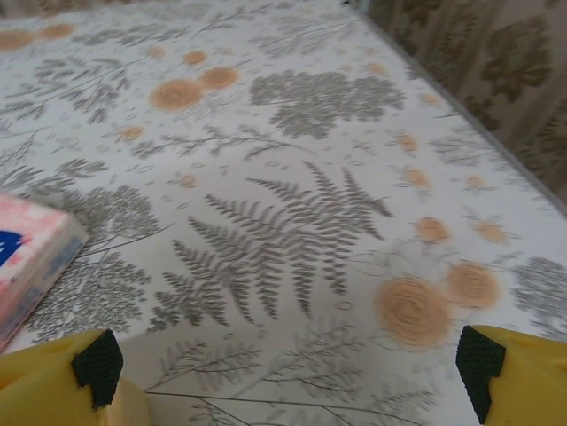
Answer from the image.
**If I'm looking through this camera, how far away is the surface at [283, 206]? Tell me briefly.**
Close to 22.3 centimetres.

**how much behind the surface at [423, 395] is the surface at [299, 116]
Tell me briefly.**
The gap is 11.2 centimetres.

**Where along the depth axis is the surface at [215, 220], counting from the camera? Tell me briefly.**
The depth is 21.5 centimetres.

